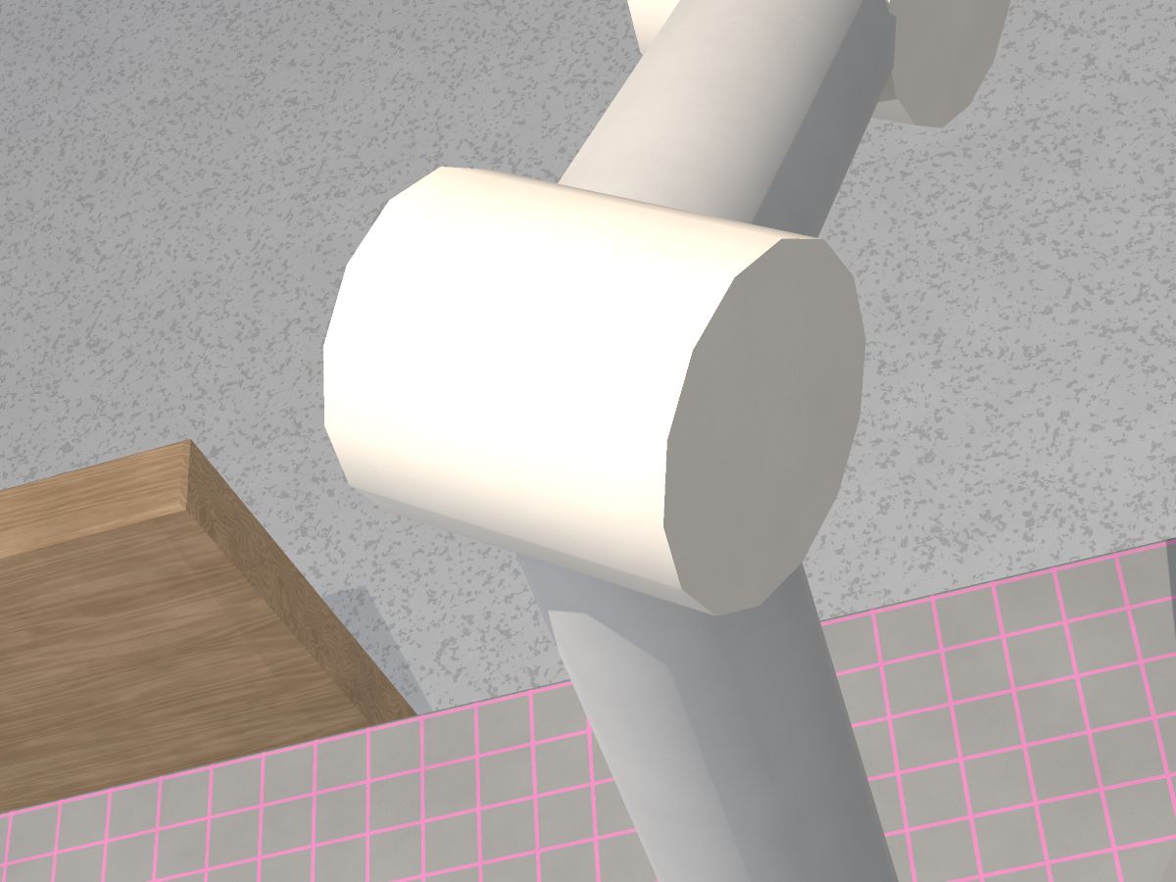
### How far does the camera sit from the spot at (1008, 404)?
219.5 cm.

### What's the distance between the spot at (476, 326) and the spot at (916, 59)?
24.7 cm.

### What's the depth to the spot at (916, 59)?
68.1 cm.

